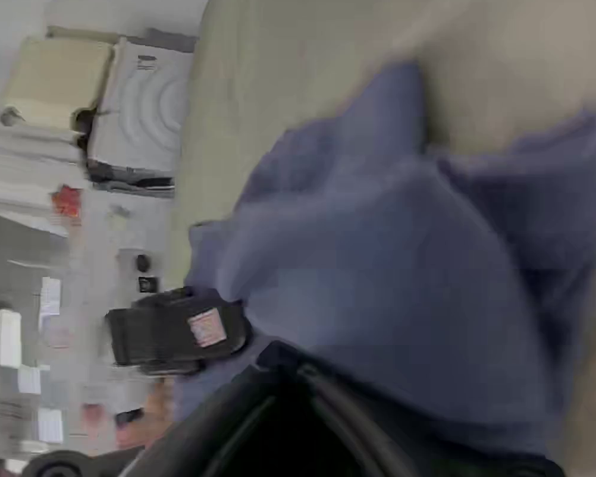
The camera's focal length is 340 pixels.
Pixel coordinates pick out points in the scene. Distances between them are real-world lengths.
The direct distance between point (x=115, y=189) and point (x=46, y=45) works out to 78.9 cm.
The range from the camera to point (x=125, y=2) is 106.3 cm.
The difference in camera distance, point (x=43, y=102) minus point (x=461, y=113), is 94.6 cm.
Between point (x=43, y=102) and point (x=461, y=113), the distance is 153.9 cm.
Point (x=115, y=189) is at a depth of 110.8 cm.
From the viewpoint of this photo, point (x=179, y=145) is 121.0 cm away.
